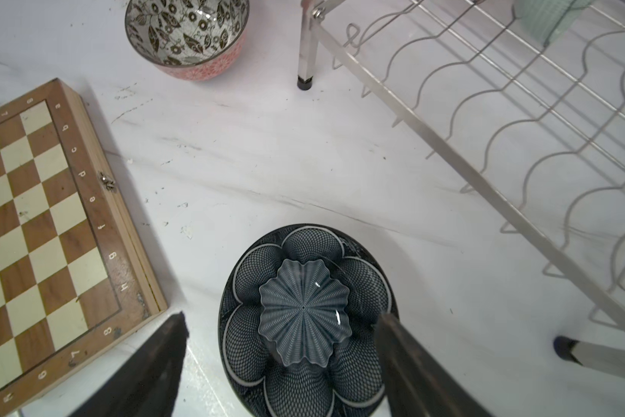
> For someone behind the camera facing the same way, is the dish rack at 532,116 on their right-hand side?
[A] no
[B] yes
B
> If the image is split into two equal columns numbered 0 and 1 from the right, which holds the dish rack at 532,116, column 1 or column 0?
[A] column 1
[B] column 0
B
